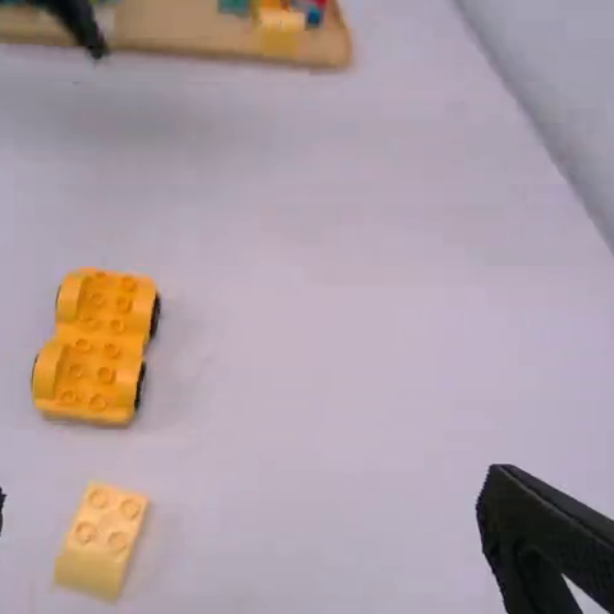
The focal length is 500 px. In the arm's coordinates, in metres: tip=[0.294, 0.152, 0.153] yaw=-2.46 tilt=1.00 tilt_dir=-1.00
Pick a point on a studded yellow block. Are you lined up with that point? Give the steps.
Studded yellow block: at (92, 562)
Going straight down, the gripper lands at: (185, 569)
Error right in the picture ≈ -0.045 m
Error up in the picture ≈ 0.002 m
Picture right, in the arm's axes = (cos(yaw), sin(yaw)) = (cos(-2.46), sin(-2.46)) = (-0.777, -0.630)
Picture up, in the arm's axes = (-sin(yaw), cos(yaw)) = (0.630, -0.777)
Move = error right × picture right + error up × picture up = -0.045 × (-0.777, -0.630) + 0.002 × (0.630, -0.777) = (0.036, 0.027) m
Goal = tip + move = (0.294, 0.152) + (0.036, 0.027) = (0.330, 0.179) m
Length of the move = √(0.036² + 0.027²) = 0.045 m
Lined up (within 0.02 m)? 0.045 ≥ 0.02, so no
